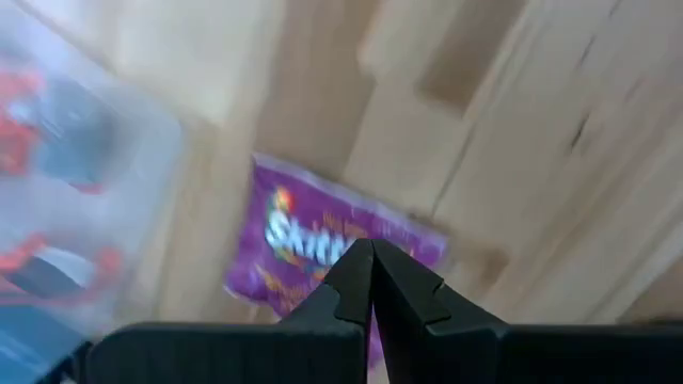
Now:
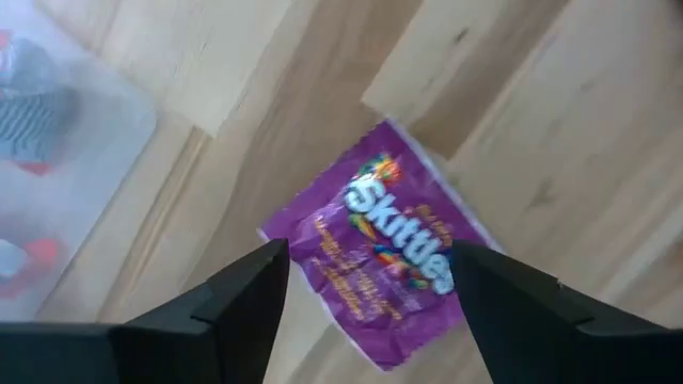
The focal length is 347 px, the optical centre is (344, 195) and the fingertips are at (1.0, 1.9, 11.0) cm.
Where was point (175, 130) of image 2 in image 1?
[190, 130]
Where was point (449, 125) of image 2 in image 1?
[459, 72]
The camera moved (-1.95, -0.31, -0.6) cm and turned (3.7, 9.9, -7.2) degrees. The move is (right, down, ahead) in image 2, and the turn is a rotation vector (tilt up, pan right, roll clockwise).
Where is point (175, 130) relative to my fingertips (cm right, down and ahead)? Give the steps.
Same point in image 1: (190, 130)
Lens distortion: small
Corrected for the turn = (190, 130) rotated by (-3.7, -9.9, 7.2) degrees = (123, 124)
Shift in x = 123 − 175 = -52 px
Pixels from centre = 123 − 344 = -221 px
Depth = (focal length × move right − pixels from centre × move ahead) / shift = (347 × (-1.95) − (-221) × (-0.6)) / (-52) = (-676.65 − 132.6) / (-52) = -809.25 / (-52) = 15.6 cm
Right of the camera = (x − centre x) × depth / focal length = (175 − 344) × 15.6 / 347 = -7.6 cm
Down from the camera = (y − centre y) × depth / focal length = (130 − 195) × 15.6 / 347 = -2.9 cm
Offset = (right, down, depth) − fingertips = (-7.6, -2.9, 15.6) − (1.0, 1.9, 11.0) = (-8.6, -4.8, 4.6) cm
Would the fingertips close on that exact spot? no
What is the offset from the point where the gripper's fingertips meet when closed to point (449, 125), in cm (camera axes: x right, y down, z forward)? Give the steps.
Same point in image 1: (459, 72)
Lens distortion: small
Corrected for the turn = (459, 72) rotated by (-3.7, -9.9, 7.2) degrees = (406, 112)
Shift in x = 406 − 449 = -43 px
Pixels from centre = 406 − 344 = 62 px
Depth = (focal length × move right − pixels from centre × move ahead) / shift = (347 × (-1.95) − 62 × (-0.6)) / (-43) = (-676.65 − (-37.2)) / (-43) = -639.45 / (-43) = 14.9 cm
Right of the camera = (x − centre x) × depth / focal length = (449 − 344) × 14.9 / 347 = 4.5 cm
Down from the camera = (y − centre y) × depth / focal length = (125 − 195) × 14.9 / 347 = -3.0 cm
Offset = (right, down, depth) − fingertips = (4.5, -3.0, 14.9) − (1.0, 1.9, 11.0) = (3.5, -4.9, 3.9) cm
Would the fingertips close on that exact spot? no
